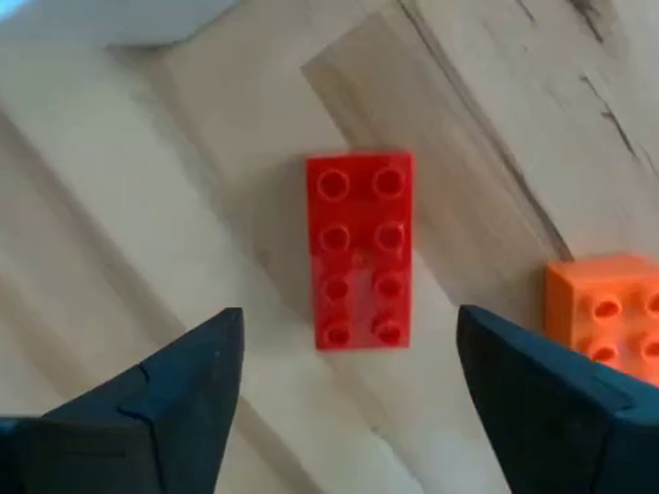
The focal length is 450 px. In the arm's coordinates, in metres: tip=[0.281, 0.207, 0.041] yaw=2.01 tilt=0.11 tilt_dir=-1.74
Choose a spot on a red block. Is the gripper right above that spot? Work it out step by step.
Red block: at (357, 184)
Spot straight below the gripper: (355, 276)
Offset right in the picture ≈ -0.001 m
Offset up in the picture ≈ 0.029 m
Picture right, in the arm's axes = (cos(yaw), sin(yaw)) = (cos(2.01), sin(2.01)) = (-0.425, 0.905)
Picture up, in the arm's axes = (-sin(yaw), cos(yaw)) = (-0.905, -0.425)
Move = offset right × picture right + offset up × picture up = -0.001 × (-0.425, 0.905) + 0.029 × (-0.905, -0.425) = (-0.026, -0.013) m
Goal = tip + move = (0.281, 0.207) + (-0.026, -0.013) = (0.255, 0.194) m
Length of the move = √((-0.026)² + (-0.013)²) = 0.029 m
Lined up (within 0.02 m)? 0.029 ≥ 0.02, so no
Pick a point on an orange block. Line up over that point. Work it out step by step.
Orange block: at (611, 294)
Spot straight below the gripper: (355, 276)
Offset right in the picture ≈ 0.080 m
Offset up in the picture ≈ -0.003 m
Picture right, in the arm's axes = (cos(yaw), sin(yaw)) = (cos(2.01), sin(2.01)) = (-0.425, 0.905)
Picture up, in the arm's axes = (-sin(yaw), cos(yaw)) = (-0.905, -0.425)
Move = offset right × picture right + offset up × picture up = 0.080 × (-0.425, 0.905) + (-0.003) × (-0.905, -0.425) = (-0.031, 0.074) m
Goal = tip + move = (0.281, 0.207) + (-0.031, 0.074) = (0.250, 0.281) m
Length of the move = √((-0.031)² + 0.074²) = 0.080 m
Lined up already (within 0.02 m)? 0.080 ≥ 0.02, so no
